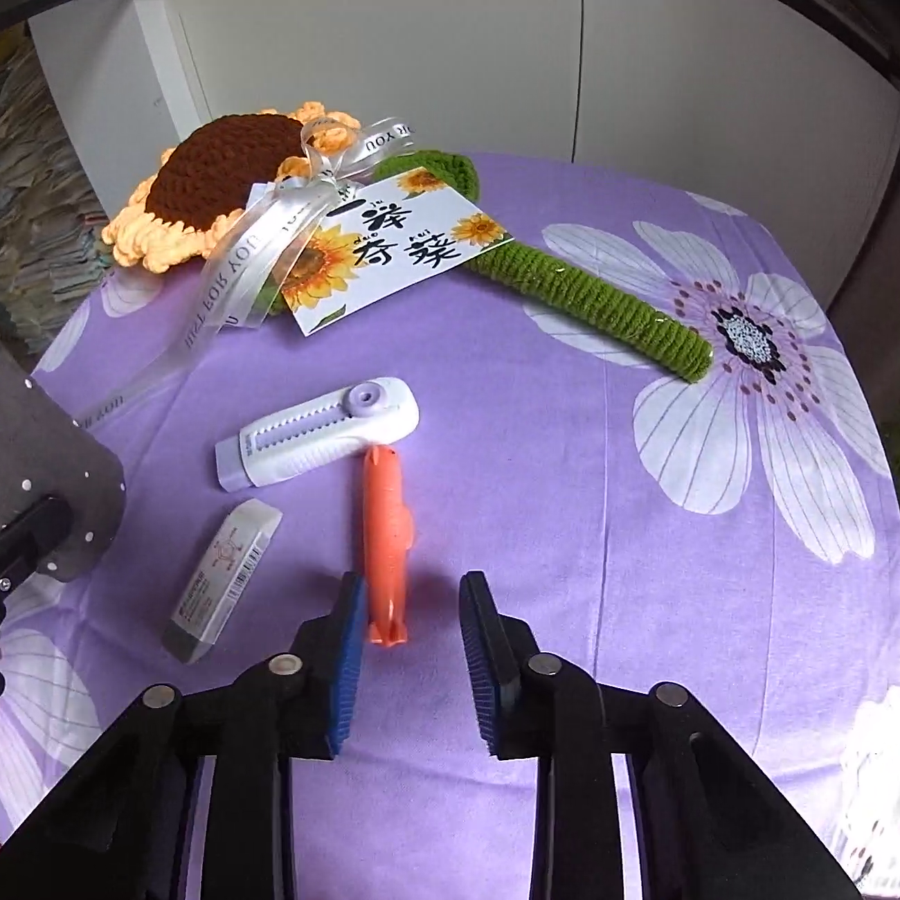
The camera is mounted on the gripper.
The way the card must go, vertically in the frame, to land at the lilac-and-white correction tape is down.
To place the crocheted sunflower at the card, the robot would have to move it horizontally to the right in the image.
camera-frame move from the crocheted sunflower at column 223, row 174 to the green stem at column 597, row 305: 8 in to the right, 4 in down and 1 in back
